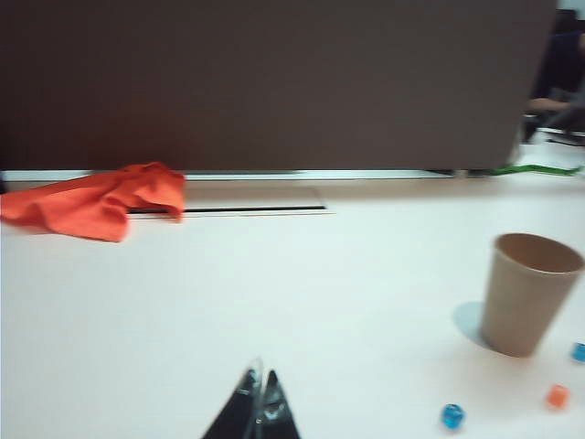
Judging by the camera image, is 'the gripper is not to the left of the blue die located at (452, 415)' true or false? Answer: False
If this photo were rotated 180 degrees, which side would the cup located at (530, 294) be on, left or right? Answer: Left
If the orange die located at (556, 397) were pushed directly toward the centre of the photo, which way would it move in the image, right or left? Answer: Left
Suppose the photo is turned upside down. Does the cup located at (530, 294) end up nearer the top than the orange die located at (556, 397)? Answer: No
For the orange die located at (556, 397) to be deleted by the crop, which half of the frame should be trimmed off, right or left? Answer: Right
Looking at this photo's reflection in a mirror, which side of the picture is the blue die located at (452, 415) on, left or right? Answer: Left
